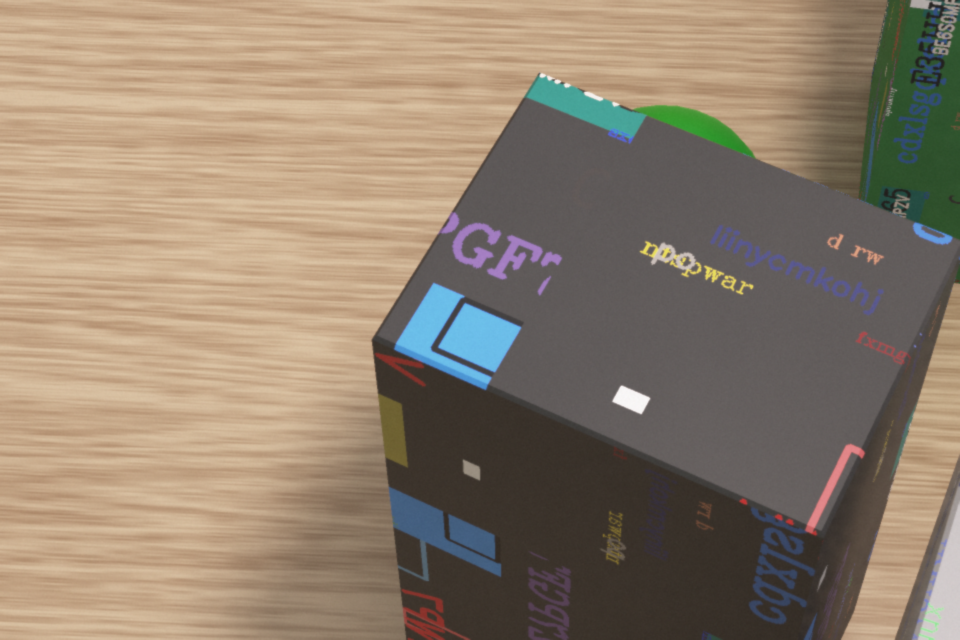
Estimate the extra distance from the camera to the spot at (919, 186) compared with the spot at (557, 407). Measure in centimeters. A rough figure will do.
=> 18 cm.
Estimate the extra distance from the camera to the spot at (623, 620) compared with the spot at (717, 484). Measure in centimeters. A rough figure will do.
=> 6 cm.
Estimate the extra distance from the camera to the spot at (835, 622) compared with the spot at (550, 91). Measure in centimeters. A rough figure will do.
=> 7 cm.
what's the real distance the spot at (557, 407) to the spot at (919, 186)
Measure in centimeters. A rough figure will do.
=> It comes to 21 cm.
